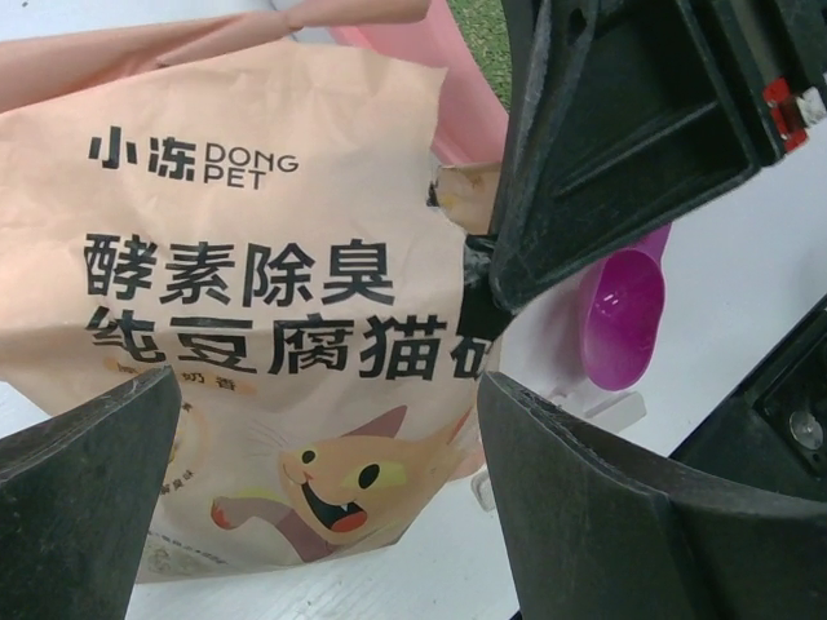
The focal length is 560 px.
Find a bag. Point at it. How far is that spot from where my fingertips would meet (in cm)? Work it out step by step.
Where the fingertips would meet: pixel (329, 378), depth ≈ 14.9 cm
Bag: pixel (173, 218), depth ≈ 18.3 cm
Forward = object depth − fingertip depth = 18.3 − 14.9 = 3.4 cm
Right of the fingertips ≈ -5.2 cm
Down from the fingertips ≈ -4.8 cm
Distance = √(forward² + right² + down²) = √(3.4² + (-5.2)² + (-4.8)²) = 7.9 cm
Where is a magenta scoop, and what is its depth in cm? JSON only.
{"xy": [623, 289], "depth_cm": 41.8}
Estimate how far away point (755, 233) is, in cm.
50.6
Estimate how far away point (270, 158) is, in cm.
19.4
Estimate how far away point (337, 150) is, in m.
0.195
